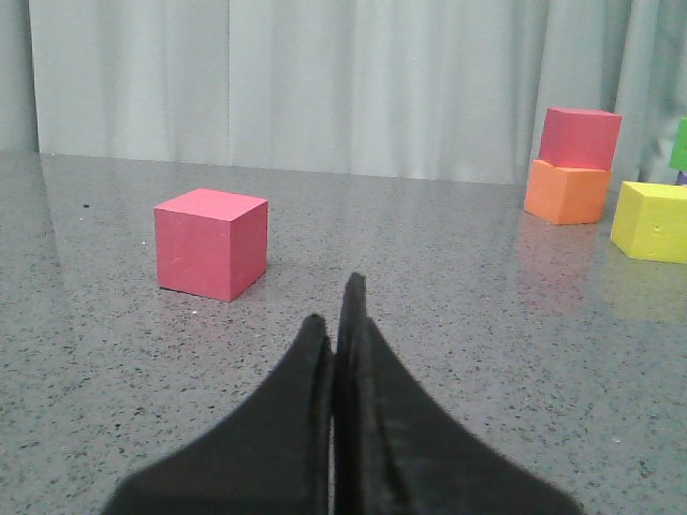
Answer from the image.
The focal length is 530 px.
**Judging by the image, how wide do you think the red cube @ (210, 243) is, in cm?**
Approx. 8.0 cm.

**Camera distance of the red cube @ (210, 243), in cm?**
Approx. 35.8 cm.

